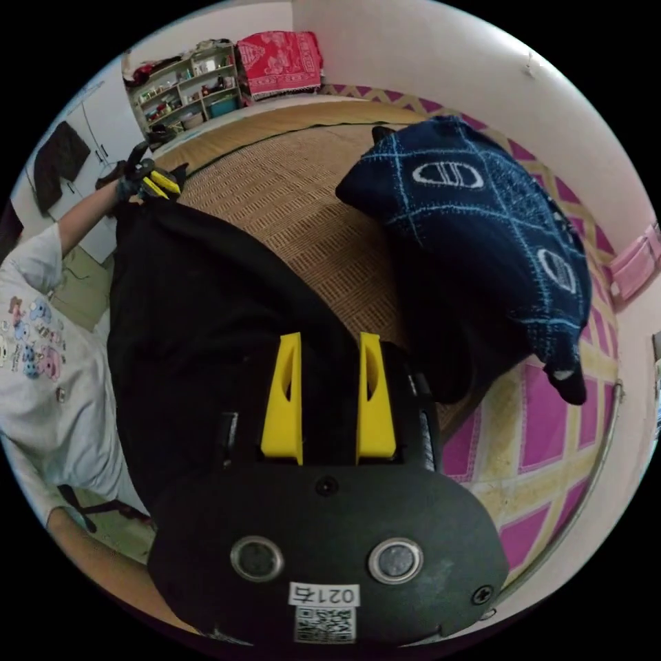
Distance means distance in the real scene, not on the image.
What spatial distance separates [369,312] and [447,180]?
17.6 centimetres

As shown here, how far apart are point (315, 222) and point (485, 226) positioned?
0.243m

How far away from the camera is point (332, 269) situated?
248 millimetres

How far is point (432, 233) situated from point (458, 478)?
27.8 centimetres

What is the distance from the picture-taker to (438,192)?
5.72 inches

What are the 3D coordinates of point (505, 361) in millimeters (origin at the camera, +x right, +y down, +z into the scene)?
(152, 23, 129)

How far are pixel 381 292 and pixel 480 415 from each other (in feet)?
0.674

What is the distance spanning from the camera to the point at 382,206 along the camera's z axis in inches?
6.93

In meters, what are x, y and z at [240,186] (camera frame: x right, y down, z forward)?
(-0.207, -0.334, 0.334)

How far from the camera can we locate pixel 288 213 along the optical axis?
0.293 m

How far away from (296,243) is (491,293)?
0.252 meters

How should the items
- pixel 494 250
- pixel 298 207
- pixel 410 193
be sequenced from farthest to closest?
pixel 298 207, pixel 410 193, pixel 494 250

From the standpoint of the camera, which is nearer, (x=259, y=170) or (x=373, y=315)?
(x=373, y=315)

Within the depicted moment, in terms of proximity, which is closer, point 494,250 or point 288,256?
point 494,250

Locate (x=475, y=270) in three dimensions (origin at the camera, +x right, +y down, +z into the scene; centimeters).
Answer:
(12.2, -5.5, 13.4)

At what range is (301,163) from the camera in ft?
1.197

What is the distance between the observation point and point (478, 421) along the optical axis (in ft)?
0.623

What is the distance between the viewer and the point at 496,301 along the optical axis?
0.415 ft

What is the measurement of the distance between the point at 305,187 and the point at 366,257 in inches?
8.77

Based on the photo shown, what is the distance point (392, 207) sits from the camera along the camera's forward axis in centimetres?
16.8

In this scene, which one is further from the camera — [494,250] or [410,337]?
[410,337]

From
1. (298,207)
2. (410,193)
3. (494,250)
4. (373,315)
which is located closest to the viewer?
(494,250)

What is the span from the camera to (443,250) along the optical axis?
0.488 feet
